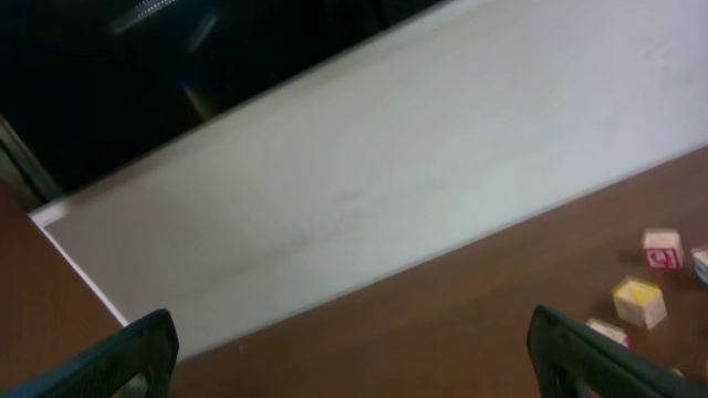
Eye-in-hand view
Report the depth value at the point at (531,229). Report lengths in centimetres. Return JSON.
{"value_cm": 61.5}
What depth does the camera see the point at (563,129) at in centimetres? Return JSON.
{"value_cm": 60.4}
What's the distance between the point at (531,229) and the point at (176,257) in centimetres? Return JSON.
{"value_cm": 65.7}
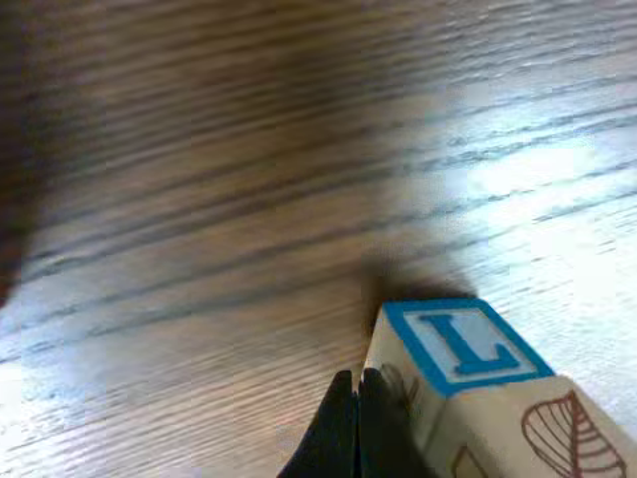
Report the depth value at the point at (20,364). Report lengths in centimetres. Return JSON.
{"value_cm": 9.0}
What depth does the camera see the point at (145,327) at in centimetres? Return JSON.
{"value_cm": 9.2}
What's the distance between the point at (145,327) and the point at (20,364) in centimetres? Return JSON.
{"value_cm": 2.4}
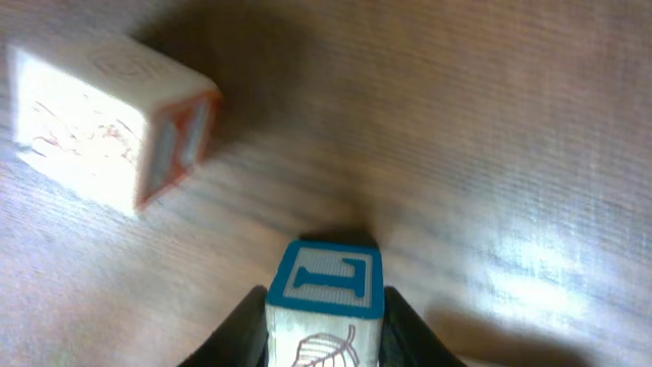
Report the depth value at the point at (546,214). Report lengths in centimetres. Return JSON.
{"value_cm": 9.0}
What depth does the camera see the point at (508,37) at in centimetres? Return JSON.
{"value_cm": 7.5}
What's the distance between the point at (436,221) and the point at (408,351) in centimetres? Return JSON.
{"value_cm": 4.3}
